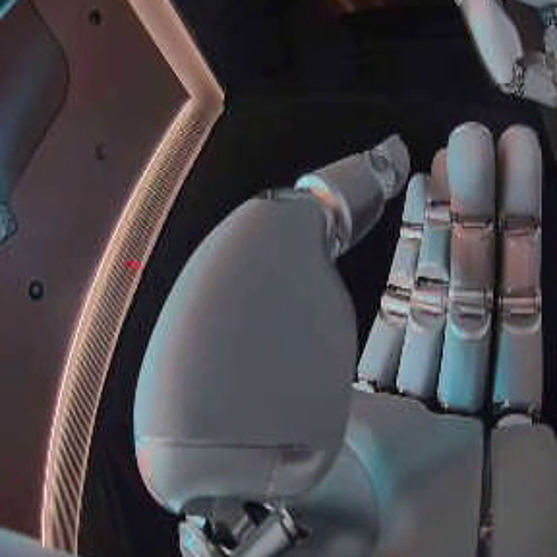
From where the camera is, is point [294, 22] the more distant one compared to point [248, 87]? Write 1 for yes and 0 for no.
0
Is point [157, 159] nearer to the camera than point [277, 12], or the other way round? Tell me briefly.
Point [277, 12] is closer to the camera.
How far away does point [296, 35] sit from the point where this was shot? Tell me briefly.
Its depth is about 1.19 metres.
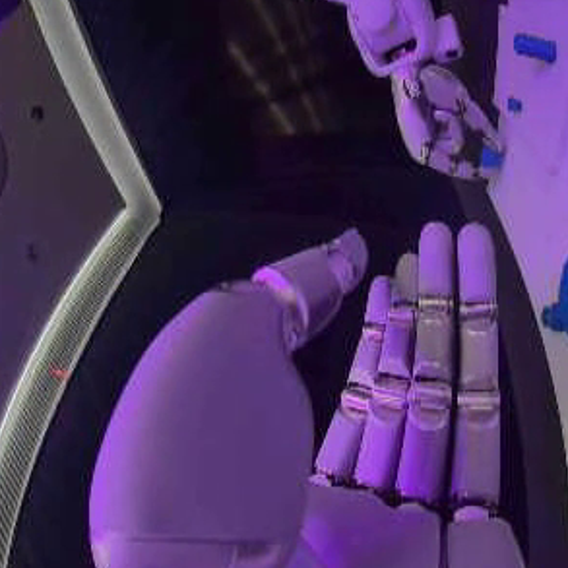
From where the camera is, is point [163, 123] the more distant one compared to point [278, 220]? Write 1 for yes and 0 for no.
1
Is point [274, 210] nearer to the camera than point [504, 144], or the other way round? Tell me briefly.
Point [504, 144] is closer to the camera.
How far away does point [340, 117] sit from the point where this was shot? Tell me briefly.
Its depth is about 1.10 metres.
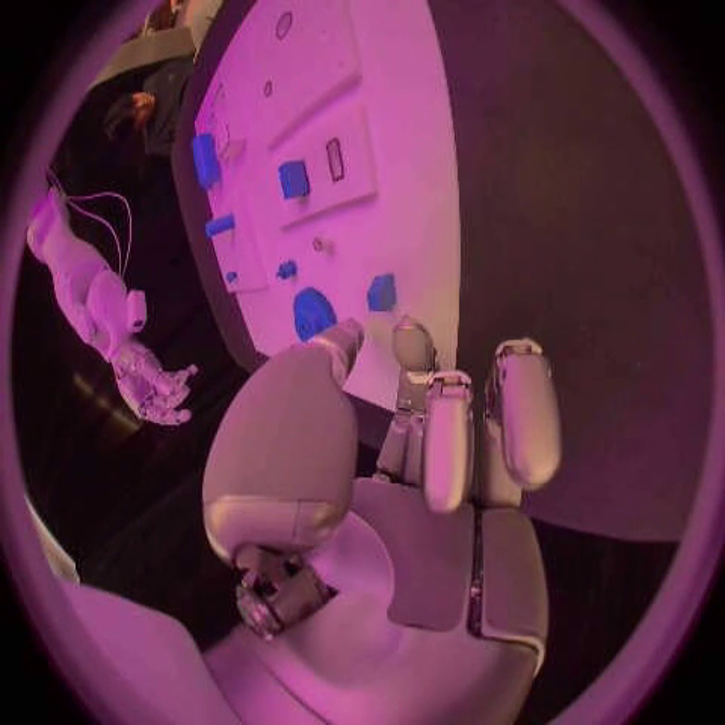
From where the camera is, is point [296, 271] the more distant one compared to point [266, 290]? Write 1 for yes and 0 for no.
0
Is point [527, 183] nearer to the camera than point [302, 142], or the other way round? Tell me briefly.
Point [527, 183] is closer to the camera.
How far away does point [360, 387] sit from the point where this was shot? Tell me briefly.
Its depth is about 0.23 metres.
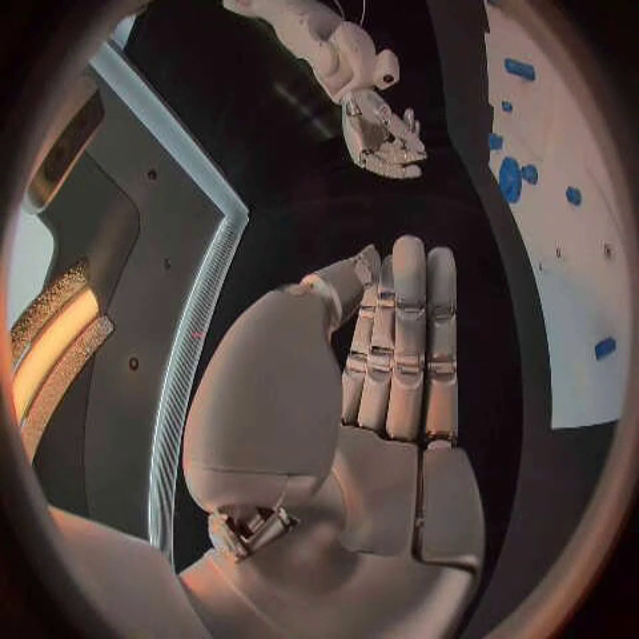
From where the camera is, is point [207, 326] the more distant one compared to point [321, 148]? Write 1 for yes and 0 for no.
1
Is point [262, 159] nearer to the camera than point [232, 173], or the other way round? Tell me briefly.
Point [262, 159] is closer to the camera.
How far away does point [233, 289] sit from the point where this was shot? Tell me briefly.
Its depth is about 1.38 metres.
